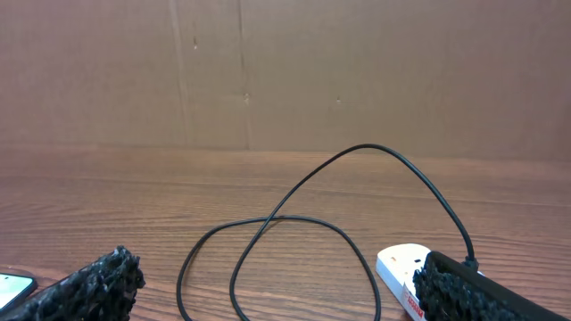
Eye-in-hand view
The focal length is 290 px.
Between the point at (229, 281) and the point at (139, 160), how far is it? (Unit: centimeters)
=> 41.0 centimeters.
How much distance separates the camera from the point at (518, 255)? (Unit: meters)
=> 0.342 meters.
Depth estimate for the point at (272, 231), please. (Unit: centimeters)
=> 39.6 centimeters.
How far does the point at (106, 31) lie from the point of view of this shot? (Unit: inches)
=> 23.9 inches.
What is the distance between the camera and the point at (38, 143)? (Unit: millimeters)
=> 736 millimeters.
